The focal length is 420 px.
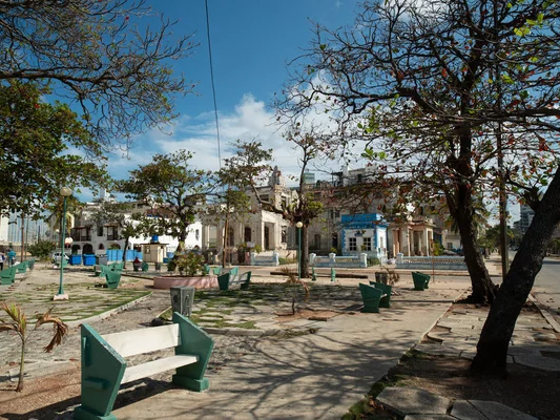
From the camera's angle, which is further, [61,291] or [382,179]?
[61,291]

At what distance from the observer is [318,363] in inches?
221

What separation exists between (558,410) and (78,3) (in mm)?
7941

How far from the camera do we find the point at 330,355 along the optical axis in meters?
6.08

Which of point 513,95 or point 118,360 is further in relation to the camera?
point 513,95

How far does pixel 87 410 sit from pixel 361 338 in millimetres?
4835

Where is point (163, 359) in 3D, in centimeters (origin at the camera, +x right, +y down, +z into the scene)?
(-117, 150, 419)

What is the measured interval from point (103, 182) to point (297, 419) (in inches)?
512

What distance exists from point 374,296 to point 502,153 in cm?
440

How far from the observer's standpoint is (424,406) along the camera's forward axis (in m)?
4.02

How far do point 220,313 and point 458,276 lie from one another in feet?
69.7

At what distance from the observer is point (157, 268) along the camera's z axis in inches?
1144

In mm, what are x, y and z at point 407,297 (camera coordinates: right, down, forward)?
(4196, 2899, 13934)

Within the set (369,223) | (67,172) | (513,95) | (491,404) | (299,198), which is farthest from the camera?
(369,223)

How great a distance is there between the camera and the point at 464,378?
504 centimetres

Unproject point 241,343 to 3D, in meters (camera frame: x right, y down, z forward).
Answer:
(-0.64, 2.21, 6.94)

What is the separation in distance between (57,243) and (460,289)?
63.4 metres

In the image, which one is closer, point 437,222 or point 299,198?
point 299,198

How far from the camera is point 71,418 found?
11.9 feet

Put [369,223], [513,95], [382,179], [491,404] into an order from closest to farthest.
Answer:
[491,404] < [513,95] < [382,179] < [369,223]

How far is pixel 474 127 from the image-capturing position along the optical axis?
263 inches

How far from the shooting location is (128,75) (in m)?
6.93

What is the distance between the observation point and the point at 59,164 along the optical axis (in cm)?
1176
